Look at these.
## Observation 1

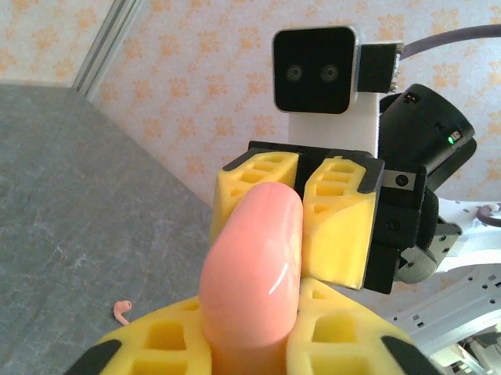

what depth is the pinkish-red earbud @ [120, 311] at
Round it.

roughly 0.37 m

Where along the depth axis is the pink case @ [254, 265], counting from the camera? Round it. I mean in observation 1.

roughly 0.06 m

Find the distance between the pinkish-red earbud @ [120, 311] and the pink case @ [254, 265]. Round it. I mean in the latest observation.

roughly 0.38 m

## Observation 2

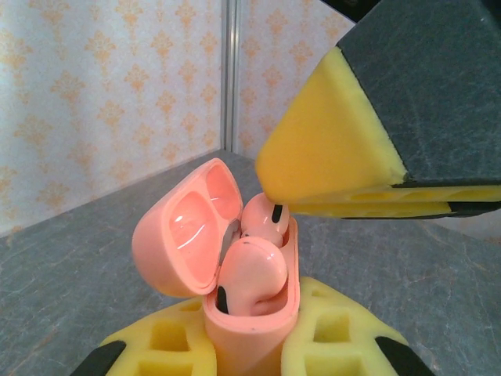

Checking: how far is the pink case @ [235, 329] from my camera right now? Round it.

roughly 0.06 m

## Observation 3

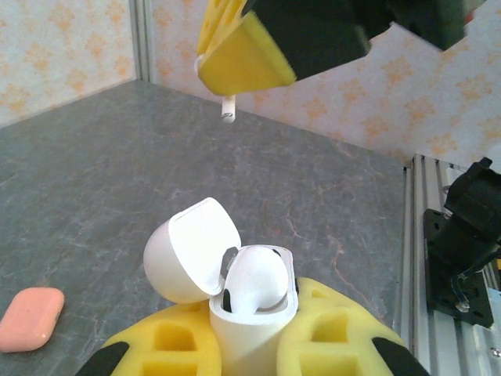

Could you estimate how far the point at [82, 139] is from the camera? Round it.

roughly 0.56 m

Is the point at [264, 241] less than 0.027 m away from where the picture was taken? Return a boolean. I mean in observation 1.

false

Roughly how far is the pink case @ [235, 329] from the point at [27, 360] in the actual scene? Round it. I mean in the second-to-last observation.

roughly 0.40 m

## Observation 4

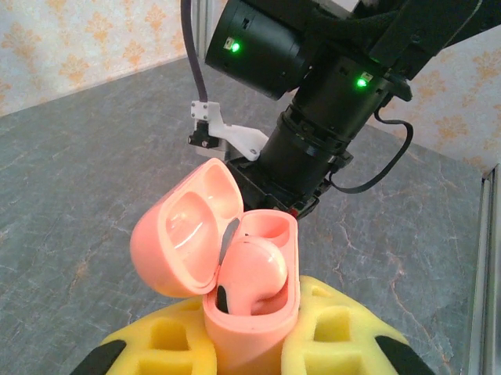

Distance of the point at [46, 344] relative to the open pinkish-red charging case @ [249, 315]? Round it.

roughly 0.28 m

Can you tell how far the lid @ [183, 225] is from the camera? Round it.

roughly 0.07 m

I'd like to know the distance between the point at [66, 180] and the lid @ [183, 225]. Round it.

roughly 0.41 m

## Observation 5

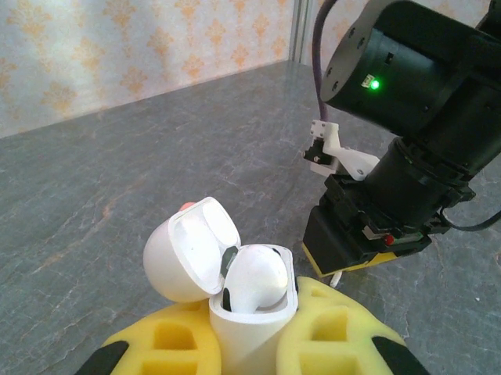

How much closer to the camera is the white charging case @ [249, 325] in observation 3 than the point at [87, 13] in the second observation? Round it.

0.46 m

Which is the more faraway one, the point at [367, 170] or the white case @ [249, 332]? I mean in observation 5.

the point at [367, 170]

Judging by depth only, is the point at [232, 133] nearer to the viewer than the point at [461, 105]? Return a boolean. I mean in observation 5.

false

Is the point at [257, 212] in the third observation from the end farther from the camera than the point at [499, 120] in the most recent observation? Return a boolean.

true

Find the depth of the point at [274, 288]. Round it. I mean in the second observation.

roughly 0.06 m

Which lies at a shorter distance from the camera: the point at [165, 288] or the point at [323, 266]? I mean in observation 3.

the point at [165, 288]

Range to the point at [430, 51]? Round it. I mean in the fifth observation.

roughly 0.17 m

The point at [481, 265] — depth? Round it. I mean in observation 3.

roughly 0.39 m

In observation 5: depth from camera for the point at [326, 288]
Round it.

roughly 0.08 m

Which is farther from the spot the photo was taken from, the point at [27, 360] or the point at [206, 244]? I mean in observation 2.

the point at [27, 360]

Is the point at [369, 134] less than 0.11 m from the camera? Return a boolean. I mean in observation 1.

false

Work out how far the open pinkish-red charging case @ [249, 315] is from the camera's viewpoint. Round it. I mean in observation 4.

roughly 0.07 m

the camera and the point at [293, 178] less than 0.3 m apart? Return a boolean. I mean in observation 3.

false

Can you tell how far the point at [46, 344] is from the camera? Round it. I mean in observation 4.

roughly 0.26 m

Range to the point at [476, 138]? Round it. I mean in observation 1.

roughly 0.61 m

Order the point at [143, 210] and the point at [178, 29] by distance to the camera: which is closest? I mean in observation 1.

the point at [143, 210]

